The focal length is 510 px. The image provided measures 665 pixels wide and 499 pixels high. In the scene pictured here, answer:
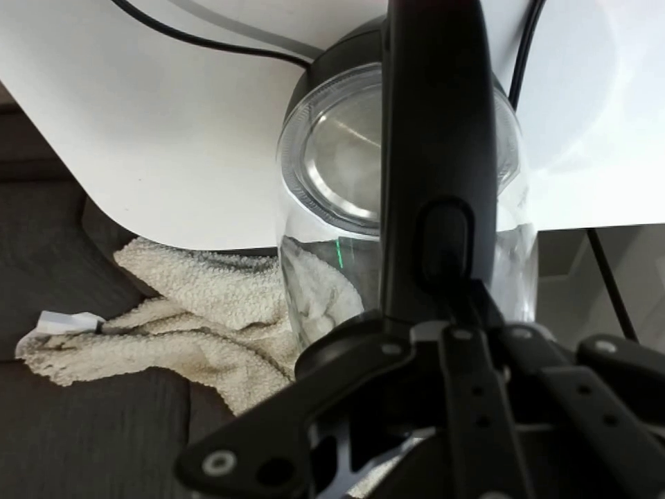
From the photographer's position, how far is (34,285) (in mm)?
1135

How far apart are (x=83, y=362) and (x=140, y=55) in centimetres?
111.2

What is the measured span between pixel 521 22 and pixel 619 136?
137mm

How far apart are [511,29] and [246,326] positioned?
2.795 feet

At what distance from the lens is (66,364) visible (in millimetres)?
1270

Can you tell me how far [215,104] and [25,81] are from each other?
12.3 centimetres

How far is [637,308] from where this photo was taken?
965 mm

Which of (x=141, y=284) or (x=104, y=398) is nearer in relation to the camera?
(x=141, y=284)

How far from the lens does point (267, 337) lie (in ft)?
3.469

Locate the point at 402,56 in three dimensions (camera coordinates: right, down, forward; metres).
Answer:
(0.023, -0.062, 0.163)

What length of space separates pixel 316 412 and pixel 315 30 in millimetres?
286

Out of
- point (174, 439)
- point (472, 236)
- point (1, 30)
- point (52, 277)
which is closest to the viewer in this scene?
point (472, 236)

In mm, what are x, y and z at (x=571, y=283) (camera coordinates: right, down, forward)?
(797, 112, 1638)

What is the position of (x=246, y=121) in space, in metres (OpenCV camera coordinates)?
(-0.062, -0.094, 0.383)

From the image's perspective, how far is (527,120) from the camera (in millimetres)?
373

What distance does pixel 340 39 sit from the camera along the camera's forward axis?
0.330 m

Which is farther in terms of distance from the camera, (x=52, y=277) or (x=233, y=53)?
(x=52, y=277)

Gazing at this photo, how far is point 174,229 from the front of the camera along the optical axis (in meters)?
0.483

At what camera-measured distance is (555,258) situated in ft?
5.373

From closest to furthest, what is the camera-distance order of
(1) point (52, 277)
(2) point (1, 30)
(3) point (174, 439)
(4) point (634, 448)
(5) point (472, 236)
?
(4) point (634, 448) → (5) point (472, 236) → (2) point (1, 30) → (1) point (52, 277) → (3) point (174, 439)

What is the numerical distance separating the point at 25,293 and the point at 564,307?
4.994 feet

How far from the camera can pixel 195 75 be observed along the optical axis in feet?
1.159

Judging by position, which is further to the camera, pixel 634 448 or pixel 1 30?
pixel 1 30
